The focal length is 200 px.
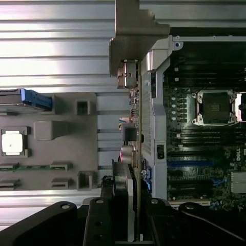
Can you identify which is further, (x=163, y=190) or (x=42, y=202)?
(x=42, y=202)

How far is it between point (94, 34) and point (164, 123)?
0.277 meters

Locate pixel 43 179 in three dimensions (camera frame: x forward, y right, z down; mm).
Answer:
(419, -170, 121)

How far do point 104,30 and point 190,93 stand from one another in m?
0.228

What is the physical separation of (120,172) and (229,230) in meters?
0.067

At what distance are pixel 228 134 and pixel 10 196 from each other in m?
0.490

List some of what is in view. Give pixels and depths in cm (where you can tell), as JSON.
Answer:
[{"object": "gpu", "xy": [137, 118]}, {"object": "motherboard", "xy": [217, 133], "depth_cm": 43.3}]

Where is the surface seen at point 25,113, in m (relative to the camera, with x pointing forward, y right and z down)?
(0.415, -0.205, -0.020)

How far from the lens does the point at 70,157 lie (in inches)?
16.78

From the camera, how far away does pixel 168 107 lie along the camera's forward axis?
42.8 centimetres

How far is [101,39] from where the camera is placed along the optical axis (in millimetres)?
436

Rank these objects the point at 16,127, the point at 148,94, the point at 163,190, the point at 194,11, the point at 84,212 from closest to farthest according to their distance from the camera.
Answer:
the point at 84,212 < the point at 163,190 < the point at 148,94 < the point at 16,127 < the point at 194,11

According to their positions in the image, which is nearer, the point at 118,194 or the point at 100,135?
the point at 118,194

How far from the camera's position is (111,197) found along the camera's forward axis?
11.9 centimetres

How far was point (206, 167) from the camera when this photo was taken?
17.05 inches

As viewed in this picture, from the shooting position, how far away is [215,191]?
1.426 feet

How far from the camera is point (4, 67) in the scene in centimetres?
42.6

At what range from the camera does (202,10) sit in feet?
1.465
